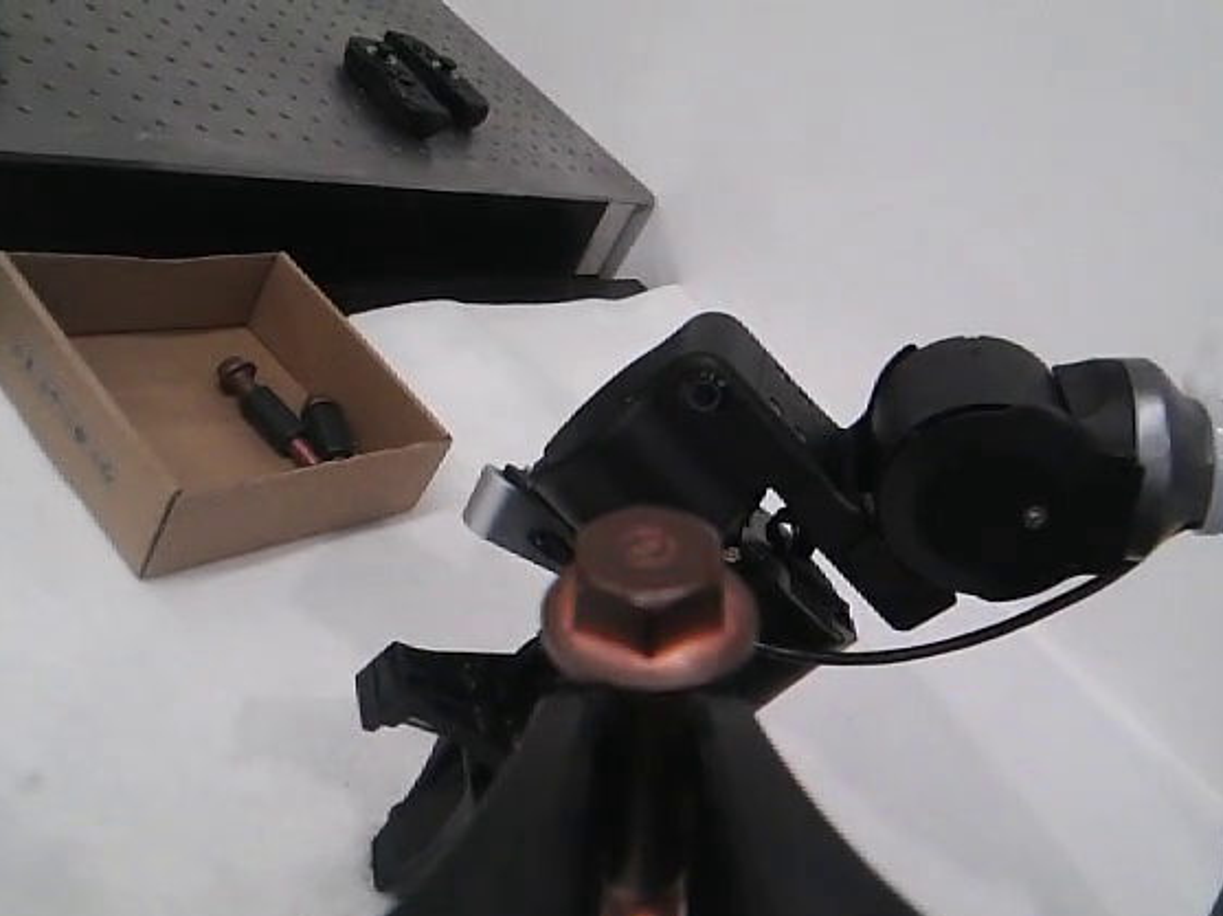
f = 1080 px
**Tell me if the bolt is wider than 0.03m.**
no

**Can you tell how far the bolt is from the camera (m)?**
0.093m

